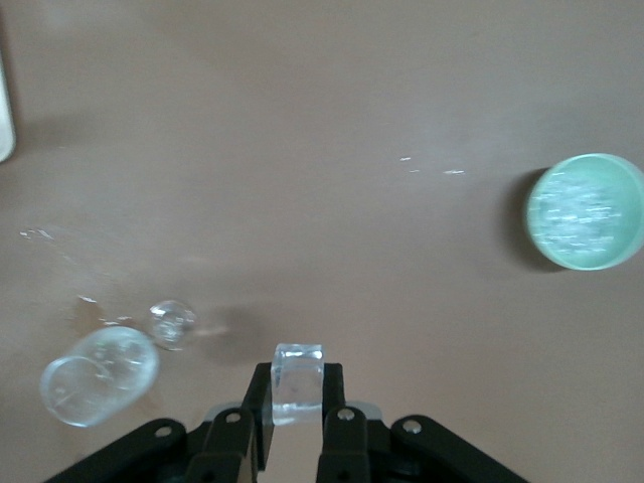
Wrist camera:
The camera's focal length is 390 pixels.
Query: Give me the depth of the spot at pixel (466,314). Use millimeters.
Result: 517 mm
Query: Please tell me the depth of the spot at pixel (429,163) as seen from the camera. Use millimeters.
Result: 503 mm
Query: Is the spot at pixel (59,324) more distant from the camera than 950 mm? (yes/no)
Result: No
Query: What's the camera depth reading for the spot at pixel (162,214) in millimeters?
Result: 521 mm
